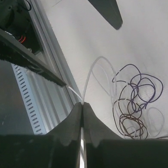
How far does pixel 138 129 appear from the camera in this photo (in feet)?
1.14

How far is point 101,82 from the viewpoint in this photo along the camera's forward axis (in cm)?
39.2

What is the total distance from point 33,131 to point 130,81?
0.28 m

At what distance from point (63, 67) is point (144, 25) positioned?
21.3 centimetres

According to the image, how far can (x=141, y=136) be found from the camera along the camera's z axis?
34.0cm

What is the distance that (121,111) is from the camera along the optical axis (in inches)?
14.31

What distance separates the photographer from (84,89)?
403 mm

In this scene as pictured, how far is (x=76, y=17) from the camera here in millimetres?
439

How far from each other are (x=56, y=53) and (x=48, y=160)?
43.2cm

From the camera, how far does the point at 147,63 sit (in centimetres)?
35.7

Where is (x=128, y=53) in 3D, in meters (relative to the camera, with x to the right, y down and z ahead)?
(0.099, -0.069, 0.375)

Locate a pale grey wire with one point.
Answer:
[88,80]

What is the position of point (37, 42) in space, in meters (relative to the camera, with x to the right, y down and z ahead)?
(-0.128, -0.117, 0.471)

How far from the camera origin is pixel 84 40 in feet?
1.39

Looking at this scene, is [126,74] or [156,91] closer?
[156,91]

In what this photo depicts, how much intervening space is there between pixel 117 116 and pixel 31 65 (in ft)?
0.94

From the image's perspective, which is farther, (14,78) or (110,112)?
(14,78)

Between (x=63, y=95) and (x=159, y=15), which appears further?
(x=63, y=95)
